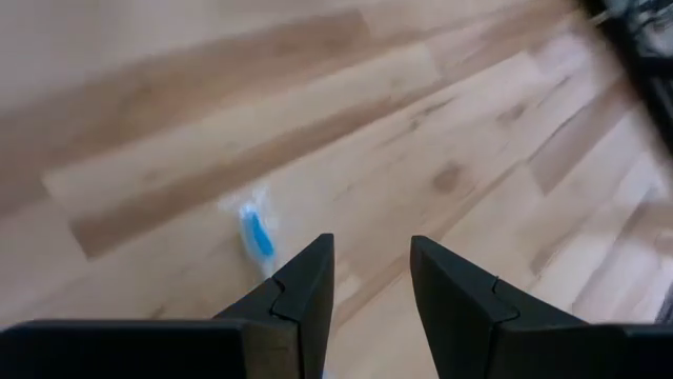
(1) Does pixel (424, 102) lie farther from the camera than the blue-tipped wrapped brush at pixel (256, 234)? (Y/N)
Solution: Y
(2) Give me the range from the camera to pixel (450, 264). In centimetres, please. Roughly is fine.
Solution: 8 centimetres
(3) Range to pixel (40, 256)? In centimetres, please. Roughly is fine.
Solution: 14 centimetres
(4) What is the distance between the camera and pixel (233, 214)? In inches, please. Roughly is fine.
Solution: 7 inches
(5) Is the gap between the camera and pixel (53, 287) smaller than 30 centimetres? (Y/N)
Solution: Y
